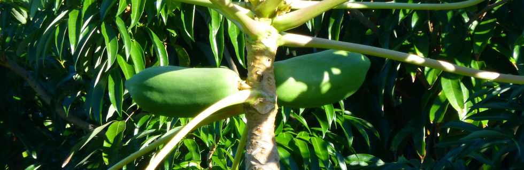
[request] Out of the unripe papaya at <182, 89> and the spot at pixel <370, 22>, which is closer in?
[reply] The unripe papaya at <182, 89>
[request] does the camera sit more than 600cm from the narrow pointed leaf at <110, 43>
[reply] No
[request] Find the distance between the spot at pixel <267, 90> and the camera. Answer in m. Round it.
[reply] 1.73m
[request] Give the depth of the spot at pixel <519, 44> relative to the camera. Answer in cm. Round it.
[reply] 328cm
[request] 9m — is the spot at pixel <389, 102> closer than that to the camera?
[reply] Yes
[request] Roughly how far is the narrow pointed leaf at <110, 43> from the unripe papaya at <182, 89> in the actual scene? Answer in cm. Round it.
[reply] 141cm
